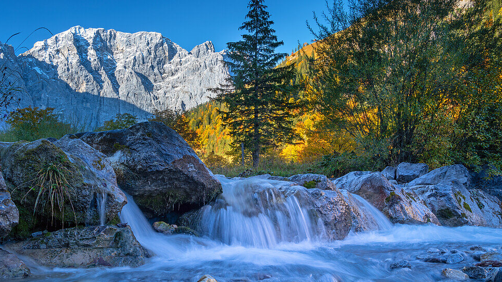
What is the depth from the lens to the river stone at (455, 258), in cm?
476.2
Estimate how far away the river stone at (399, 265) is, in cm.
455.1
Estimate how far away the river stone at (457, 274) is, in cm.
393.2
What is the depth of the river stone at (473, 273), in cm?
387.7
